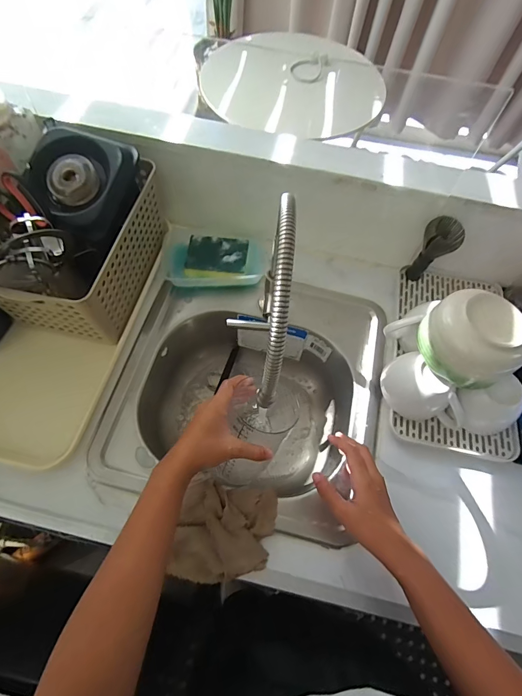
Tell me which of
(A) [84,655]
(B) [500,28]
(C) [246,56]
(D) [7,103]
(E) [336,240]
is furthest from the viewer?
(B) [500,28]

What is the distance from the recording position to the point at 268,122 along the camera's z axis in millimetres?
1004

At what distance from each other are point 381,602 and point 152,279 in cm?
55.0

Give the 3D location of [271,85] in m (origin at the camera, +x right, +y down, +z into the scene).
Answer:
(0.032, -0.778, 1.077)

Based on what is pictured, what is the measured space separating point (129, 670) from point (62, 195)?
51.5cm

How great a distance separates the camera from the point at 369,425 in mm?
512

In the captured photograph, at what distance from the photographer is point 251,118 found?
1015 mm

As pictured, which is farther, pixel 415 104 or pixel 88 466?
pixel 415 104

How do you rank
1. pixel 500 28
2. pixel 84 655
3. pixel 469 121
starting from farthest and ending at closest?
pixel 469 121, pixel 500 28, pixel 84 655

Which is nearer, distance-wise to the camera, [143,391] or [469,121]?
[143,391]

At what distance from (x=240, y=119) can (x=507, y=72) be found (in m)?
1.254

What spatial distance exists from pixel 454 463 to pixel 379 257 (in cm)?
34.9

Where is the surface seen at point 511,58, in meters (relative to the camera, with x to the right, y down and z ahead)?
(1.001, -1.155, 1.452)

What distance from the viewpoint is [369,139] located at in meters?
1.814

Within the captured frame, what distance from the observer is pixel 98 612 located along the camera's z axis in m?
0.286

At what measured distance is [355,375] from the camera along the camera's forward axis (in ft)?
1.802

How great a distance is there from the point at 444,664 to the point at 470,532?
0.178 metres

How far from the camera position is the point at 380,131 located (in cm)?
179.0

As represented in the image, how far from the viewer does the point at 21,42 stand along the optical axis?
4.391 feet

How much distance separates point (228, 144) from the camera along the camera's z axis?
0.523 metres

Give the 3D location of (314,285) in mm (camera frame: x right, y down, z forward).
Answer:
(92, -107, 621)

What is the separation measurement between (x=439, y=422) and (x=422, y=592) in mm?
233

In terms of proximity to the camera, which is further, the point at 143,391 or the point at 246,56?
the point at 246,56
